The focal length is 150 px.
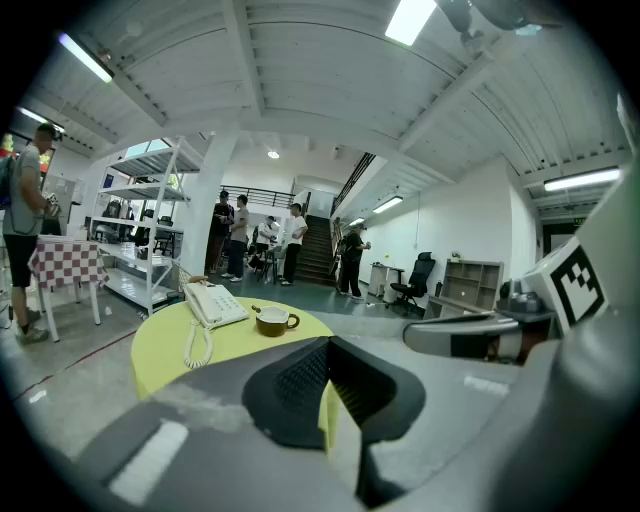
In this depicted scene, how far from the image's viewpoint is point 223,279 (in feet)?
7.438

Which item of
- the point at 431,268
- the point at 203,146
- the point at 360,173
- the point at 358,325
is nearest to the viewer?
the point at 358,325

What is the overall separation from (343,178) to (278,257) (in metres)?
5.220

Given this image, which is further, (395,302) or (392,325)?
(395,302)

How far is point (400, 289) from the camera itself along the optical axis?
7.425 feet

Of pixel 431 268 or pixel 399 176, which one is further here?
pixel 399 176

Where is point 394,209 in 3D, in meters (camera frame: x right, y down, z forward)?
(1.846, -1.261, 3.590)

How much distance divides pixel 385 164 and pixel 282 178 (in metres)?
5.280

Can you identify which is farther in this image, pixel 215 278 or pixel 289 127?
pixel 215 278

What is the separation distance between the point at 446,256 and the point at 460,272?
14.71 inches

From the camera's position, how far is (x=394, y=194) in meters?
3.173

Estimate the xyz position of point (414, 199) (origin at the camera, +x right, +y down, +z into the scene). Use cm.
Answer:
(201.2, -129.6, 290.8)

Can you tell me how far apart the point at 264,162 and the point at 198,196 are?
5.658 meters

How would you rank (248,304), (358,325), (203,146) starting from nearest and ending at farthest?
(248,304) → (358,325) → (203,146)

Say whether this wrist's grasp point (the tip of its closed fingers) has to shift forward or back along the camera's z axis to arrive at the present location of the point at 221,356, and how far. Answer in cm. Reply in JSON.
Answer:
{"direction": "forward", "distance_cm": 15.4}

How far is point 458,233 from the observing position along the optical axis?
1.818 meters

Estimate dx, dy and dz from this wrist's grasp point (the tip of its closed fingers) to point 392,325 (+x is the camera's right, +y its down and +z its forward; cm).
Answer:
(95.8, 88.3, 178.3)

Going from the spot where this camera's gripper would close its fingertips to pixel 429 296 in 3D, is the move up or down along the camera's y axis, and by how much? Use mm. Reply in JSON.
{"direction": "down", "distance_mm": 479}

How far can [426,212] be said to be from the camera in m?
2.530

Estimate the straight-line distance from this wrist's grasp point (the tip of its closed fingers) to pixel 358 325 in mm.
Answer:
1981

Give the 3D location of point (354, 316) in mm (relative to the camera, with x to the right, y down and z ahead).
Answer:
(406, 752, 1853)

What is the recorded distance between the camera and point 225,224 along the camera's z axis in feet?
7.970

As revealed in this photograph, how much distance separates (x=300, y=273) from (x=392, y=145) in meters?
3.108

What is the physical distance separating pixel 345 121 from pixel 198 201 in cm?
210.0

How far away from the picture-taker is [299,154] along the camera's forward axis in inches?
225.61

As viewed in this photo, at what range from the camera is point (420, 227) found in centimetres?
264.5

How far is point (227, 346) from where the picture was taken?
302 millimetres
